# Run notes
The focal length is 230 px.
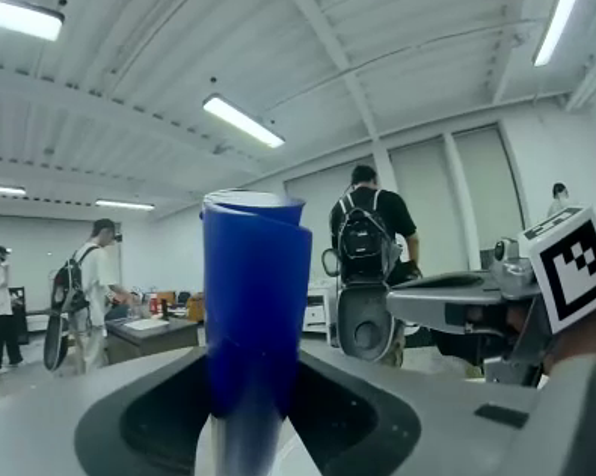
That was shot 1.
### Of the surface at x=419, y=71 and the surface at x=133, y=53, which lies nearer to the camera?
The surface at x=133, y=53.

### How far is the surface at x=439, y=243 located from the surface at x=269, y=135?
9.1 ft.

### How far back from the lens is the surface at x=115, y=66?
4.2 ft.

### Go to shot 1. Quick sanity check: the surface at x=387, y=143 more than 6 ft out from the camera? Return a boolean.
True

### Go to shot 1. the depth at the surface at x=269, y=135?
8.3 ft.

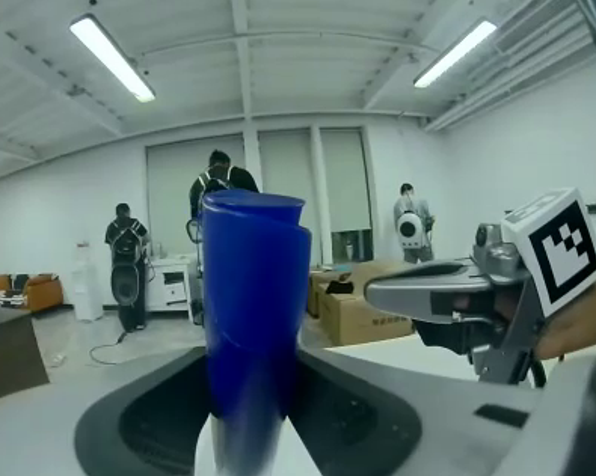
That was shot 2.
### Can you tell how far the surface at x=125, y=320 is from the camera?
7.1 ft.

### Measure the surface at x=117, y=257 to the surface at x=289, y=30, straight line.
10.1 ft.

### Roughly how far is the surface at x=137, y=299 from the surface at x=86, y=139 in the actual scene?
9.1 ft.

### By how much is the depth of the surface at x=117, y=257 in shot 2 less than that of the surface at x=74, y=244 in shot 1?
4.2 ft.

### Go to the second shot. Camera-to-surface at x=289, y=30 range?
5.9 ft.

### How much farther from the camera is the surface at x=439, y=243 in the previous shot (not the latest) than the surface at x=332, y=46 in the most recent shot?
3.5 ft.

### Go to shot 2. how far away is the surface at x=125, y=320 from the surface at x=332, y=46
13.1 ft.

